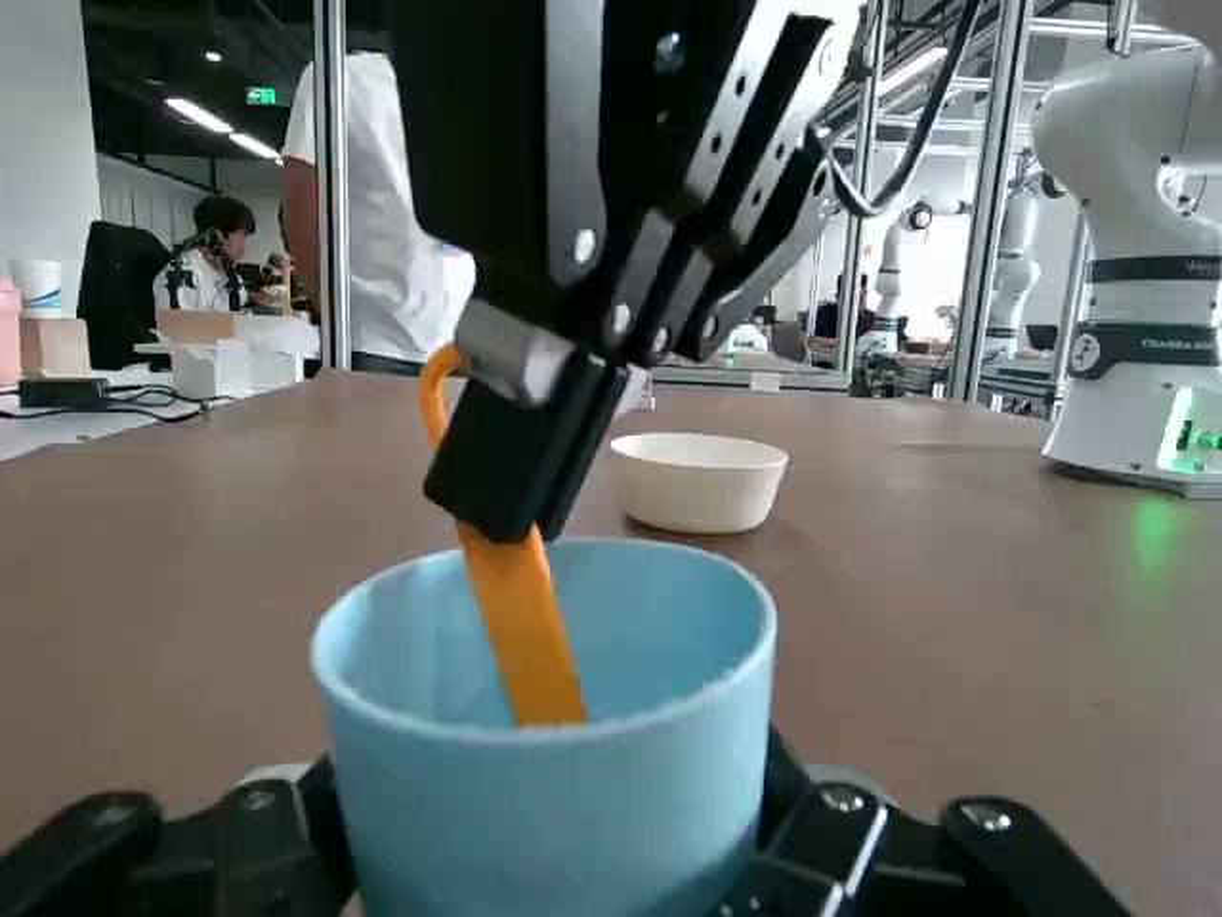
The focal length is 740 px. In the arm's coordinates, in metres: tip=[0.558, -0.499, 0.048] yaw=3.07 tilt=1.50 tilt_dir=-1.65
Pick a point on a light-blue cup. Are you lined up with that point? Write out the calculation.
Light-blue cup: at (552, 763)
Spot straight below the gripper: (575, 709)
Offset right in the image: about 0.001 m
Offset up in the image: about -0.065 m
Image right, in the arm's axes = (cos(yaw), sin(yaw)) = (cos(3.07), sin(3.07)) = (-0.997, 0.072)
Image up, in the arm's axes = (-sin(yaw), cos(yaw)) = (-0.072, -0.997)
Move = offset right * image right + offset up * image up = 0.001 * (-0.997, 0.072) + (-0.065) * (-0.072, -0.997) = (0.004, 0.065) m
Target = tip + move = (0.558, -0.499) + (0.004, 0.065) = (0.562, -0.434) m
Length of the move = sqrt(0.004^2 + 0.065^2) = 0.065 m
Lined up (within 0.02 m)? 0.065 >= 0.02, so no
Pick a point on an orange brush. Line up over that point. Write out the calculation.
Orange brush: at (518, 619)
Spot straight below the gripper: (575, 709)
Offset right in the image: about -0.010 m
Offset up in the image: about -0.013 m, ignoring height (the point only appears above the landing spot because of the viewpoint)
Image right, in the arm's axes = (cos(yaw), sin(yaw)) = (cos(3.07), sin(3.07)) = (-0.997, 0.072)
Image up, in the arm's axes = (-sin(yaw), cos(yaw)) = (-0.072, -0.997)
Move = offset right * image right + offset up * image up = -0.010 * (-0.997, 0.072) + (-0.013) * (-0.072, -0.997) = (0.011, 0.012) m
Target = tip + move = (0.558, -0.499) + (0.011, 0.012) = (0.569, -0.487) m
Length of the move = sqrt(0.011^2 + 0.012^2) = 0.016 m
Lined up before the move (within 0.02 m)? 0.016 < 0.02, so yes
